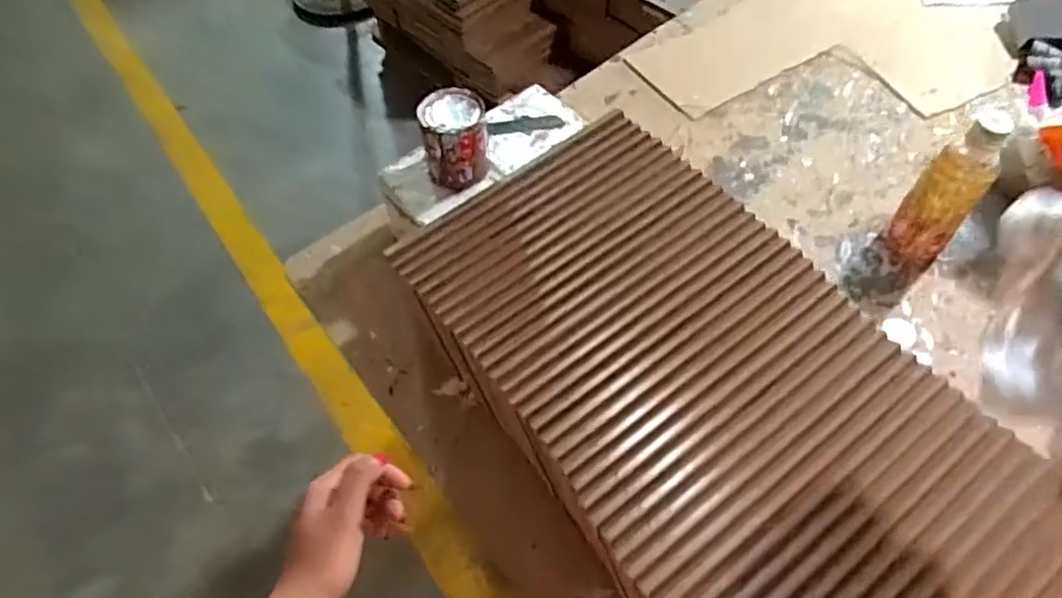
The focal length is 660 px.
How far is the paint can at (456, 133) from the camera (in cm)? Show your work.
Opposite edges: (445, 87), (468, 188)
Actual size ≈ 10.2 cm
Apparent size = sqrt((468 - 445)^2 + (188 - 87)^2) = 104 px
Depth = focal length * actual size / apparent size = 660 * 10.2 / 104 = 64.7 cm
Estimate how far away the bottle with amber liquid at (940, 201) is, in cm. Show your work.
Opposite edges: (1006, 112), (892, 262)
Actual size ≈ 18.5 cm
Apparent size = sqrt((1006 - 892)^2 + (262 - 112)^2) = 188 px
Depth = focal length * actual size / apparent size = 660 * 18.5 / 188 = 64.9 cm
